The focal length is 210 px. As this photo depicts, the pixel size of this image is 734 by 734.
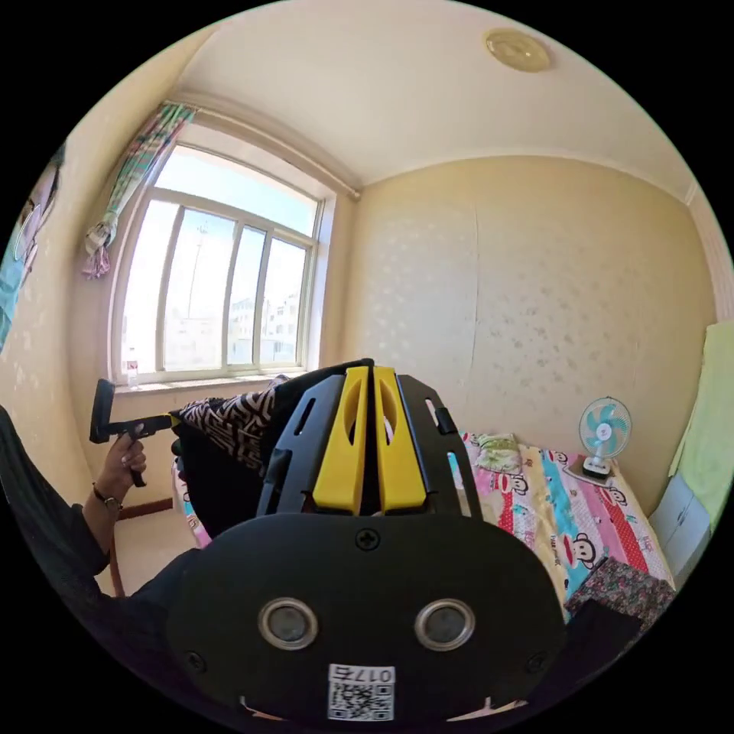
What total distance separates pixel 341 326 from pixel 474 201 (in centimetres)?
174.3

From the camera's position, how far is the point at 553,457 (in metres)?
1.03

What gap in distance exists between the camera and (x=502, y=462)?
101.3cm

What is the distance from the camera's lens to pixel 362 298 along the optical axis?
2.08m

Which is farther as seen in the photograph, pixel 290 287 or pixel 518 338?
pixel 290 287

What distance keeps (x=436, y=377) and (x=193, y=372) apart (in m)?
1.85

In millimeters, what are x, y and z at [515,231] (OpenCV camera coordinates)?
(1110, -1076, 1163)

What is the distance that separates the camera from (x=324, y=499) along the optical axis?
0.06 meters

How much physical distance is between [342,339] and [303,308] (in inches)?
20.09

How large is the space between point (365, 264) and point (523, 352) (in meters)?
1.67

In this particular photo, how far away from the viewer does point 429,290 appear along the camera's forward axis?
1656 millimetres

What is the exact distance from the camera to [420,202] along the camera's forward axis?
1.61 meters

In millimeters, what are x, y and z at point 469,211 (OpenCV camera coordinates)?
(846, -1352, 1352)

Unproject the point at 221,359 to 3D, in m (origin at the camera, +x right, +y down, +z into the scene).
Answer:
(-1.144, -0.121, 1.453)

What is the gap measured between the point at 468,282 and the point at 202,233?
2.12 meters

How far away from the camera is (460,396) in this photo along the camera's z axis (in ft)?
5.06

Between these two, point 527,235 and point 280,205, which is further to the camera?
point 280,205

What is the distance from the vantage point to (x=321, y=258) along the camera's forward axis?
202.6cm

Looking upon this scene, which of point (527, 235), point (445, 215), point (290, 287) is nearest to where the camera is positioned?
point (527, 235)

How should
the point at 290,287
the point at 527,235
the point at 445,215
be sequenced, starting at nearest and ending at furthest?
the point at 527,235 < the point at 445,215 < the point at 290,287

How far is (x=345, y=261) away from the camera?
2.13 metres

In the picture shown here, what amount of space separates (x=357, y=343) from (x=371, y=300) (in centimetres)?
45.5

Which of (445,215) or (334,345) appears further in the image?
(334,345)
